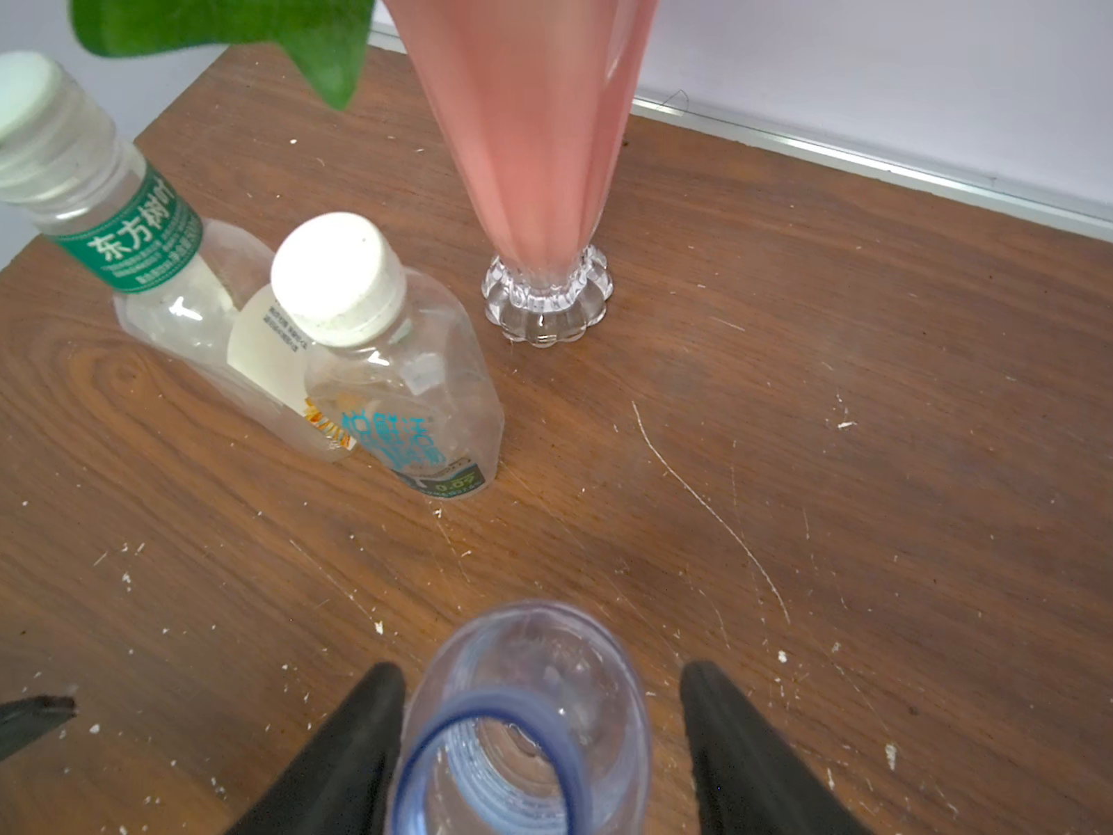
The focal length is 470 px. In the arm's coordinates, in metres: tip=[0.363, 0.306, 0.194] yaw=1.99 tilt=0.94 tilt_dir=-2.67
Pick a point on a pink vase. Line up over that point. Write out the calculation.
Pink vase: at (525, 67)
Going straight down, the gripper lands at: (549, 682)
Offset right in the picture ≈ 0.000 m
Offset up in the picture ≈ 0.173 m
Picture right, in the arm's axes = (cos(yaw), sin(yaw)) = (cos(1.99), sin(1.99)) = (-0.407, 0.913)
Picture up, in the arm's axes = (-sin(yaw), cos(yaw)) = (-0.913, -0.407)
Move = offset right · picture right + offset up · picture up = 0.000 · (-0.407, 0.913) + 0.173 · (-0.913, -0.407) = (-0.158, -0.070) m
Target = tip + move = (0.363, 0.306) + (-0.158, -0.070) = (0.205, 0.236) m
Distance to move = √((-0.158)² + (-0.070)²) = 0.173 m
Lined up to begin with (within 0.02 m)? 0.173 ≥ 0.02, so no
